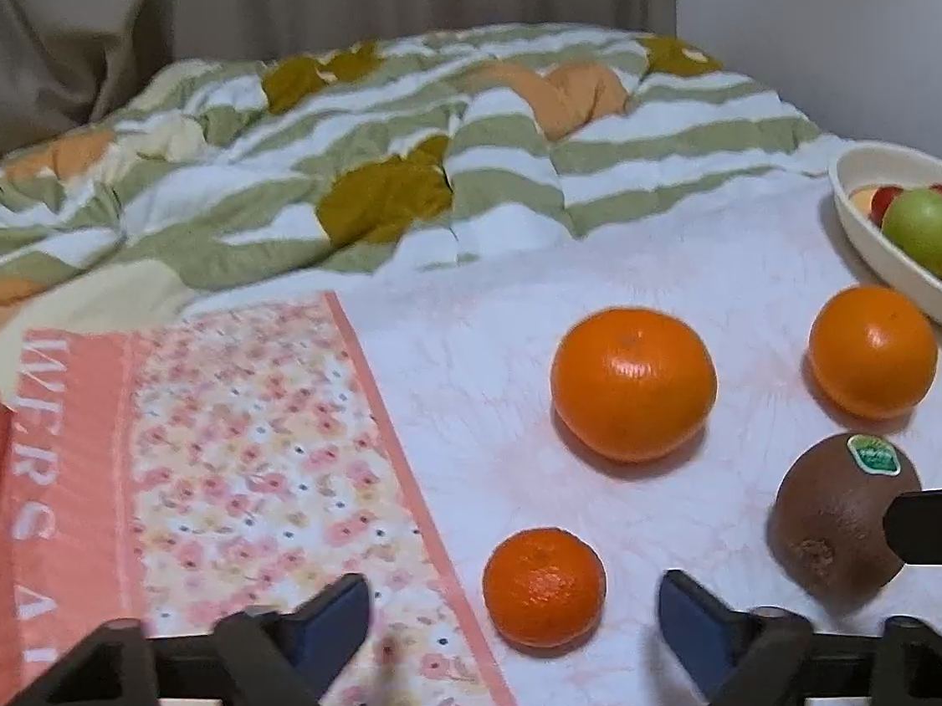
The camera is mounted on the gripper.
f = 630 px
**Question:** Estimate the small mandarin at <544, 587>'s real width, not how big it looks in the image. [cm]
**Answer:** It's about 3.6 cm across.

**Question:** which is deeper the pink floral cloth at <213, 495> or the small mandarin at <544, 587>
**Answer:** the pink floral cloth

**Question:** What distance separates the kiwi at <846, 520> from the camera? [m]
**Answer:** The depth is 0.174 m.

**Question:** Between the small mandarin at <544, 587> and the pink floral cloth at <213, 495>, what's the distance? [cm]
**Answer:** ~13.0 cm

